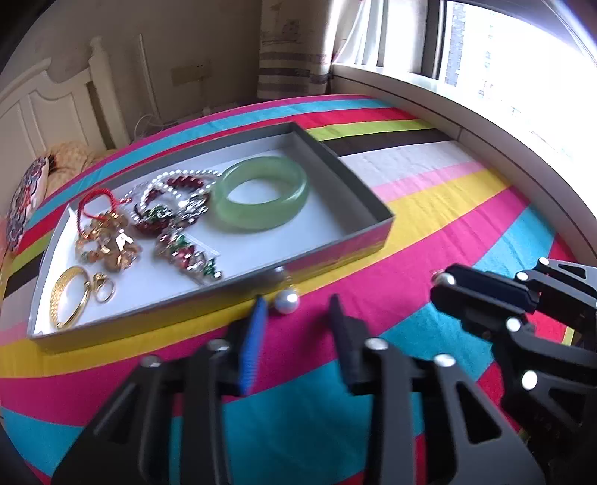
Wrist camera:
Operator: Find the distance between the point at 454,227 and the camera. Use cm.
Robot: approximately 17.1 cm
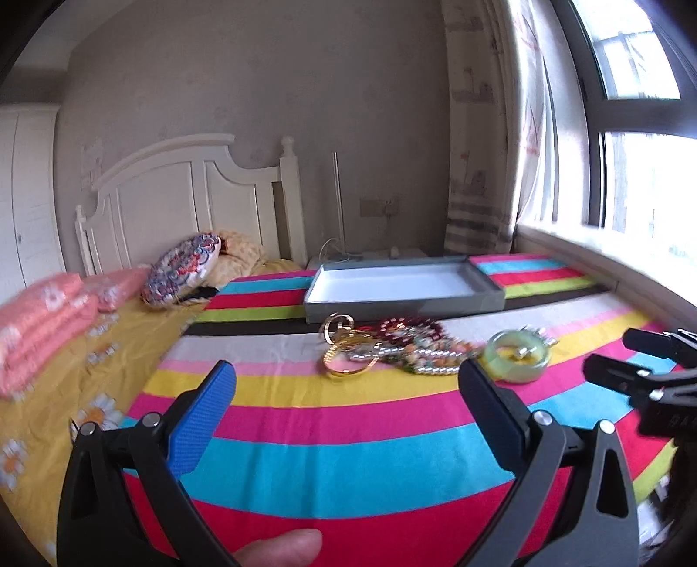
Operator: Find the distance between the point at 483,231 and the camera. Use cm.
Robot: approximately 87.6 cm
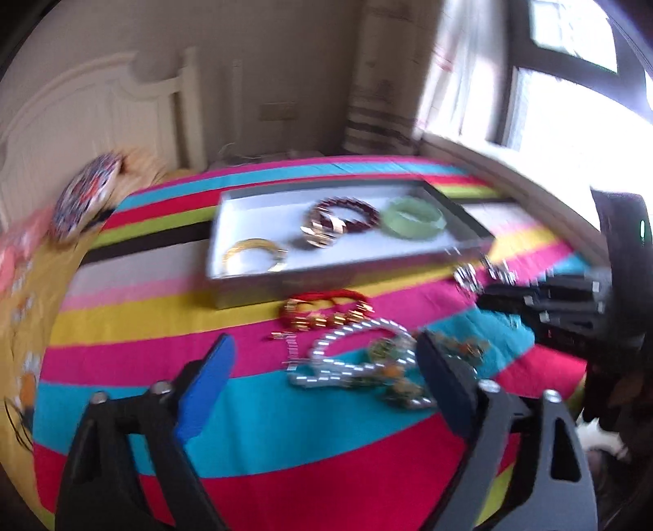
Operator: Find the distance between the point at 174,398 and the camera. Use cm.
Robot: approximately 6.5 cm
